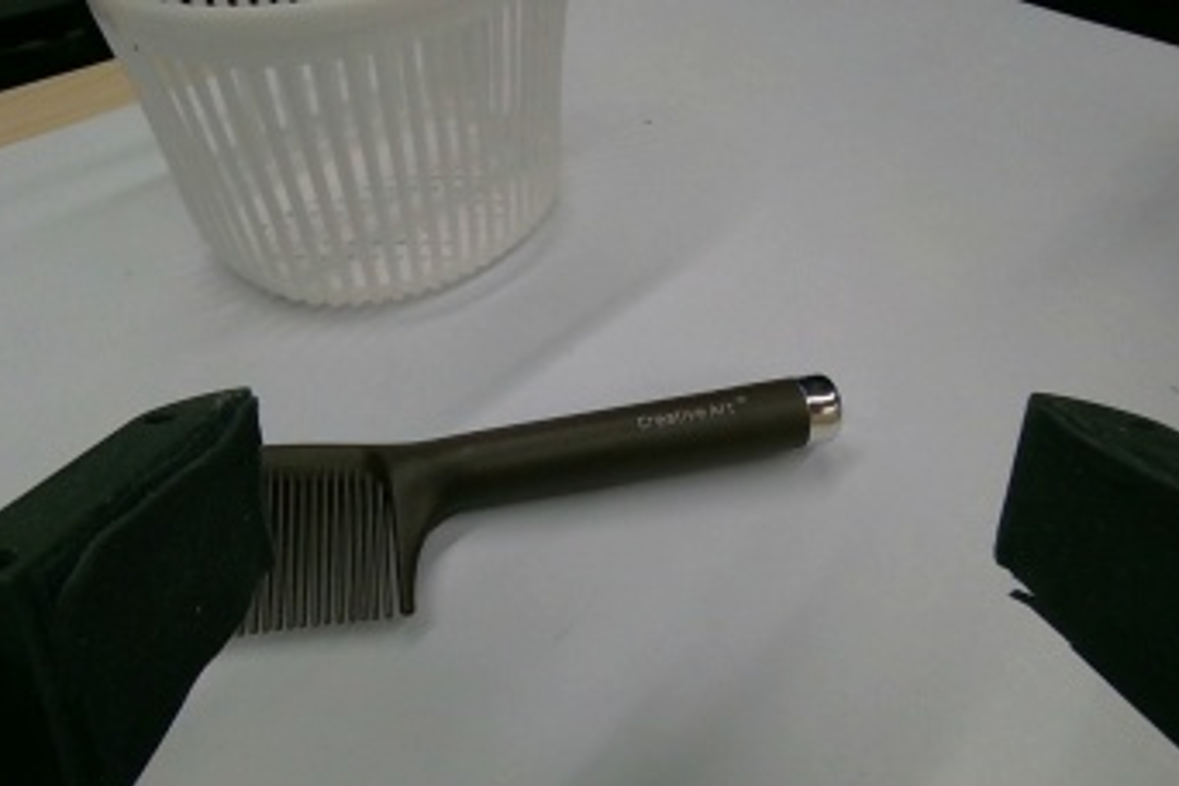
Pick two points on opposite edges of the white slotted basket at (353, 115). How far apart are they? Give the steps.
Actual size ~ 11.5 cm
Edges: (163, 153), (556, 153)
Size in the image = 556 - 163 = 393 px
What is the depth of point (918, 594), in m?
0.173
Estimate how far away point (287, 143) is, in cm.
18.4
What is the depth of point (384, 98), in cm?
18.1
